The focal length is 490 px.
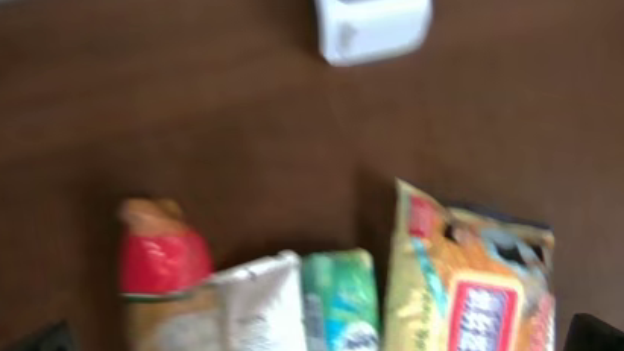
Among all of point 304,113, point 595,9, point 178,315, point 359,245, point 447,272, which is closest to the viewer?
point 178,315

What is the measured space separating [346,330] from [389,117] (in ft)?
0.602

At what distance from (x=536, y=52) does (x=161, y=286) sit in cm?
37.8

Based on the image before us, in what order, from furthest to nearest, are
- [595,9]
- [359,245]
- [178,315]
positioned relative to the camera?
1. [595,9]
2. [359,245]
3. [178,315]

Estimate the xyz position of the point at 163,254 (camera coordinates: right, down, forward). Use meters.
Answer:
(-0.096, 0.051, 0.320)

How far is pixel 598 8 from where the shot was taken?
1.515ft

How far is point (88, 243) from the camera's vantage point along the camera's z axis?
39.2 cm

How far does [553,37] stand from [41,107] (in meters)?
0.460

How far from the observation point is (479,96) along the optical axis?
17.11 inches

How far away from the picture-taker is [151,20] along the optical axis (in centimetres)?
44.2

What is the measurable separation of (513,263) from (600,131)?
0.177 meters

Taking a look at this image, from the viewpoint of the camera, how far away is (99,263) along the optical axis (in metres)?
0.389

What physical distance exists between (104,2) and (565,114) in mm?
426

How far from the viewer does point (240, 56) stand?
17.17 inches

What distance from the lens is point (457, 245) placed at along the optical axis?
1.142 feet

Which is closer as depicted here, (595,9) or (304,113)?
(304,113)

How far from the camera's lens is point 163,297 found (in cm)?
32.1

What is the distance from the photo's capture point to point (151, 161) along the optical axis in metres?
0.410

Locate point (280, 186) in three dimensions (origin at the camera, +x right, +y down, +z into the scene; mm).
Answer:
(-26, 9, 409)

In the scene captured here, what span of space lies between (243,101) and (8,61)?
0.206 metres

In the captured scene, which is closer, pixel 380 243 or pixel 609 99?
pixel 380 243

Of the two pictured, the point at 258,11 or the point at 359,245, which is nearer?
the point at 359,245

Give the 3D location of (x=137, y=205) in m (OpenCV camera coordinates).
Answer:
(-0.112, 0.019, 0.320)
